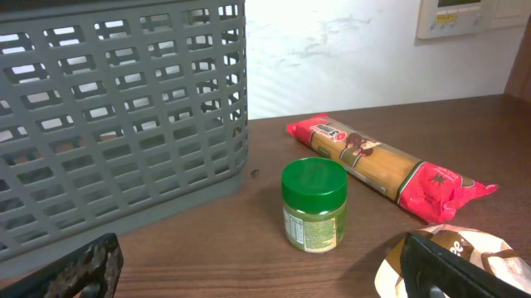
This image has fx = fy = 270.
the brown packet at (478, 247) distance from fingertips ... 24 cm
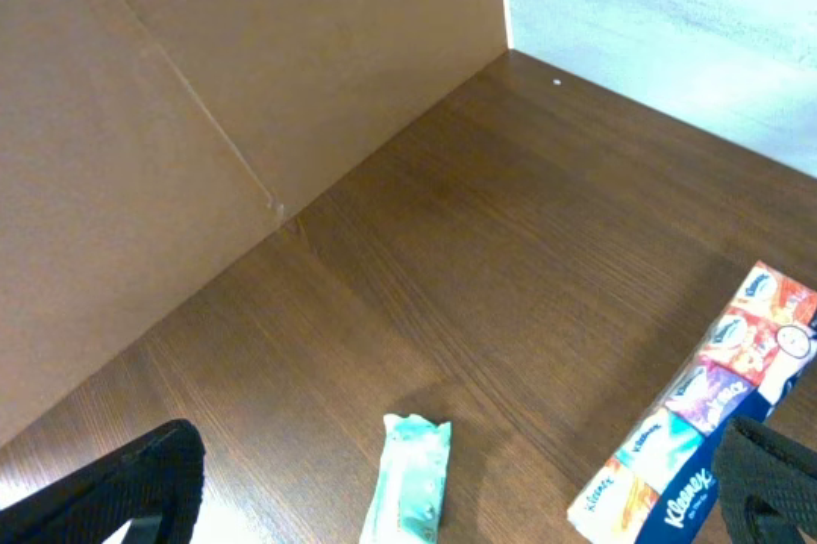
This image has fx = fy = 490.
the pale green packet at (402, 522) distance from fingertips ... 31 cm
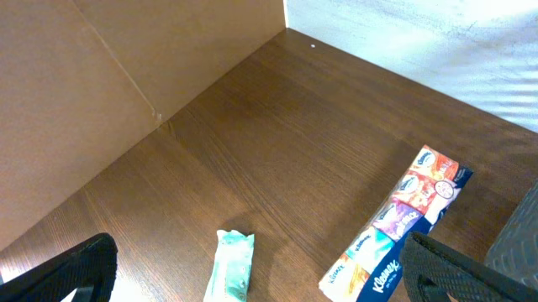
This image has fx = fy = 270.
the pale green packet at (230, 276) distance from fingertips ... 32 cm
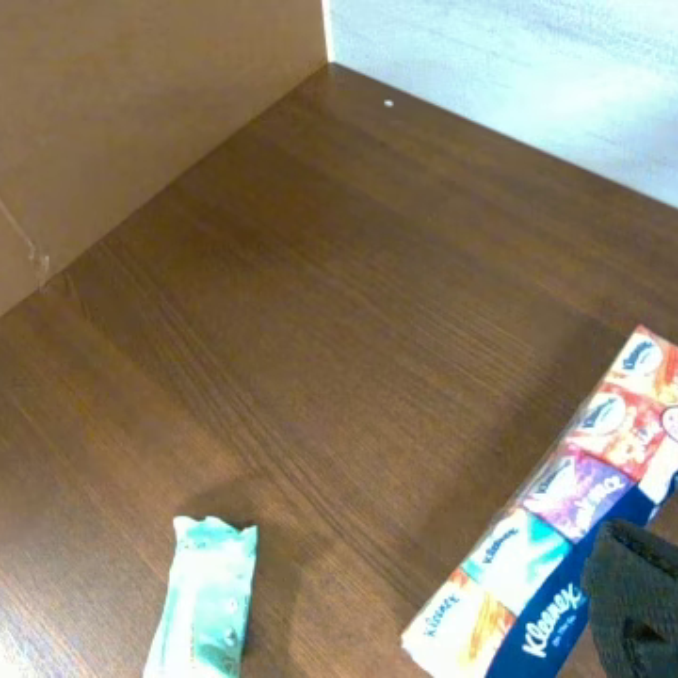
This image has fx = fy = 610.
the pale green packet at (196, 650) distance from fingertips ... 32 cm
